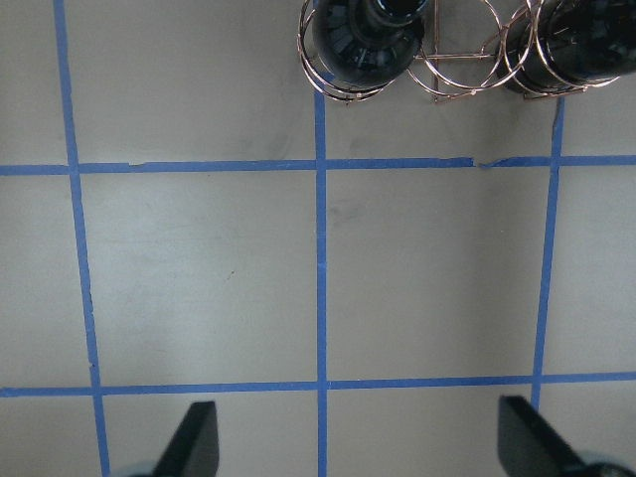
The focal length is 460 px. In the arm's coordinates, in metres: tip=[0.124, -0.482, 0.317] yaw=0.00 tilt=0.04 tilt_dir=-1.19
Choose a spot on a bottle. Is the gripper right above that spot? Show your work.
Bottle: at (368, 40)
Spot straight below the gripper: (327, 254)
Gap right in the image ≈ 0.019 m
Gap up in the image ≈ 0.157 m
Image right, in the arm's axes = (cos(yaw), sin(yaw)) = (cos(0.00), sin(0.00)) = (1.000, 0.000)
Image up, in the arm's axes = (-sin(yaw), cos(yaw)) = (0.000, 1.000)
Move = gap right · image right + gap up · image up = 0.019 · (1.000, 0.000) + 0.157 · (0.000, 1.000) = (0.019, 0.157) m
New position = tip + move = (0.124, -0.482) + (0.019, 0.157) = (0.143, -0.325) m
Length of the move = √(0.019² + 0.157²) = 0.158 m
Lined up (within 0.02 m)? 0.158 ≥ 0.02, so no
